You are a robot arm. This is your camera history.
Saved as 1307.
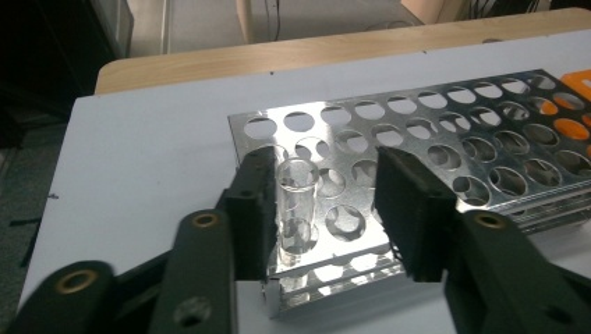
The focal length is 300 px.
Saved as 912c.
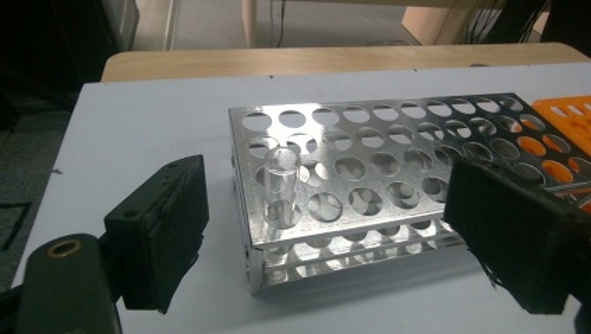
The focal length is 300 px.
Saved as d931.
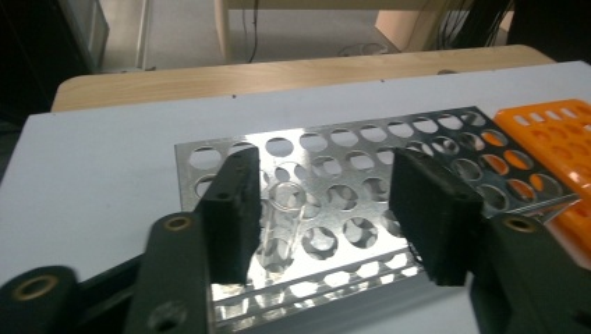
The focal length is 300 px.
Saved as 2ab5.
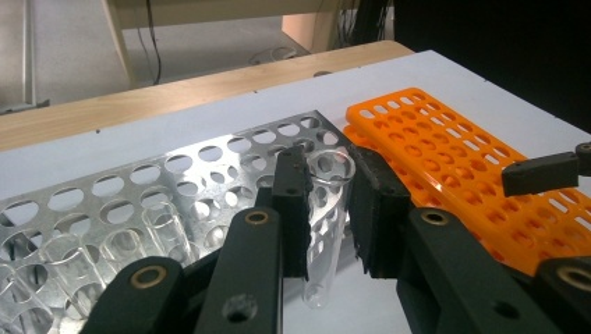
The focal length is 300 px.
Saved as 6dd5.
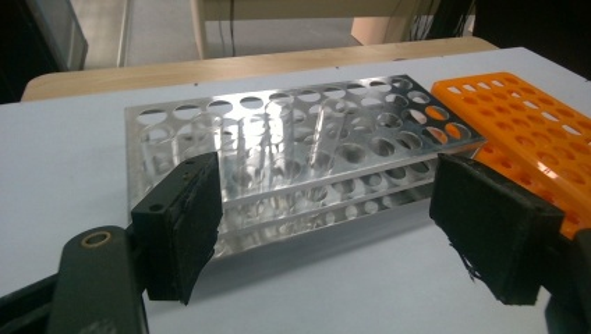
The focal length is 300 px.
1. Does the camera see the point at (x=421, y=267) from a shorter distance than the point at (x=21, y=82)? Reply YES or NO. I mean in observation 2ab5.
YES
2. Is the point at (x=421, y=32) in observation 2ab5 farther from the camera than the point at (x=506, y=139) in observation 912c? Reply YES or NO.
YES
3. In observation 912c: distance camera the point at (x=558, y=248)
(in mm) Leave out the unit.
64
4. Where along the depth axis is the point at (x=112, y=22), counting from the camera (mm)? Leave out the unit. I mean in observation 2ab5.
1346
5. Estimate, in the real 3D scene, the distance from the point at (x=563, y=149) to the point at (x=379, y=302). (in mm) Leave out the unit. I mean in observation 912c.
171
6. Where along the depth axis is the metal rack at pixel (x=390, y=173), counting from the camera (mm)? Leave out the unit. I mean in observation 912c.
181
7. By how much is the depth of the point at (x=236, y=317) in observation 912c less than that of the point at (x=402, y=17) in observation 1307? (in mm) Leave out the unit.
1785
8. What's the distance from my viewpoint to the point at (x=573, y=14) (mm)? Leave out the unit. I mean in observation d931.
1041
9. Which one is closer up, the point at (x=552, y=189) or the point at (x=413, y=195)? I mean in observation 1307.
point at (x=413, y=195)
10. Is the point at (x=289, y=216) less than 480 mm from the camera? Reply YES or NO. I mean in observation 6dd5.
YES
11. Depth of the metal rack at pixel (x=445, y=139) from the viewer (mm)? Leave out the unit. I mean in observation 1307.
176
